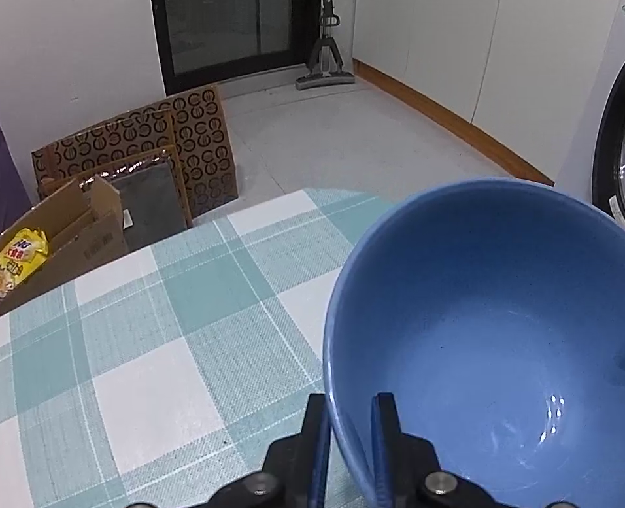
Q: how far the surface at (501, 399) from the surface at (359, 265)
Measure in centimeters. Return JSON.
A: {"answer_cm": 11.1}
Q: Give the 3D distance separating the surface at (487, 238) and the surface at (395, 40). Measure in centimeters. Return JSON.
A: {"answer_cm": 157.7}
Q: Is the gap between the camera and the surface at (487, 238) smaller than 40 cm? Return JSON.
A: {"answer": true}
